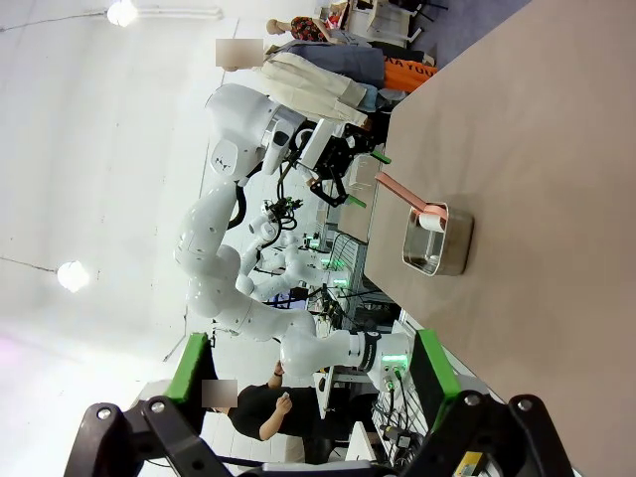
Quick one: the point at (133, 165) nearer the lens than the point at (410, 113)? Answer yes or no. -> No
How far back from the lens is the point at (18, 205) (m)? Tell me briefly. -> The point at (18, 205) sits about 3.79 m away.
The point at (257, 30) — depth (m)? Tell me briefly. -> Somewhere near 4.19 m.
Given the point at (431, 213) and the point at (131, 245), return the one closer to the camera. Tell me briefly. -> The point at (431, 213), it seems.
Measure the straight-line distance from the point at (18, 205) to the point at (257, 30). I need it in m. Tell me briefly. -> I get 4.15 m.
If you stretched a string from the point at (235, 446) straight to the point at (133, 165), how long would it be (m)? Tell me briefly. -> About 3.53 m apart.
Between the point at (410, 113) and the point at (131, 245), how far is it (m)? Tell me briefly. -> Around 4.32 m.
